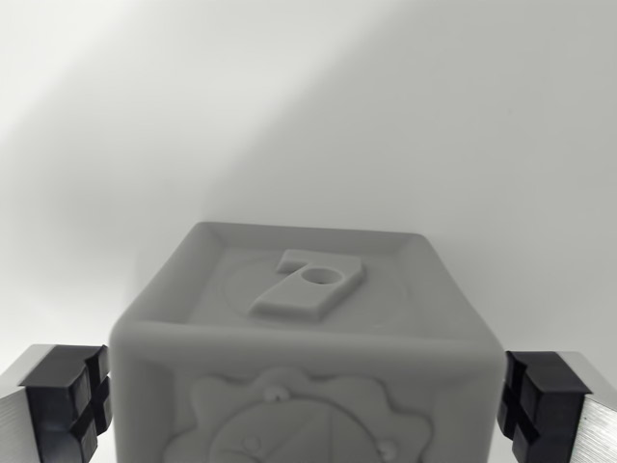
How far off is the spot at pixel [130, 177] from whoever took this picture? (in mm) I'd say 112 millimeters.
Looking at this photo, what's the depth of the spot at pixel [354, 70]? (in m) Looks like 0.10 meters.
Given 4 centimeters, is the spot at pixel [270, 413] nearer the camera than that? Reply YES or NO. NO
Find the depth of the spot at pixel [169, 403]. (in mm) It's 74 millimeters away.
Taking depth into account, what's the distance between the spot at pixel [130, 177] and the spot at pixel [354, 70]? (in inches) It comes to 2 inches.
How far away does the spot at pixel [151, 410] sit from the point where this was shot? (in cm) Approximately 7 centimeters.
